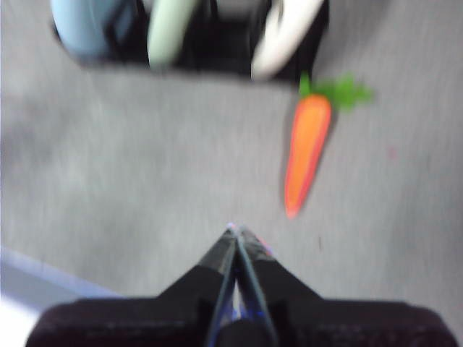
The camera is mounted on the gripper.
In the gripper's forward direction, the gap from the tips to the carrot at (312, 117) measures 26 centimetres.
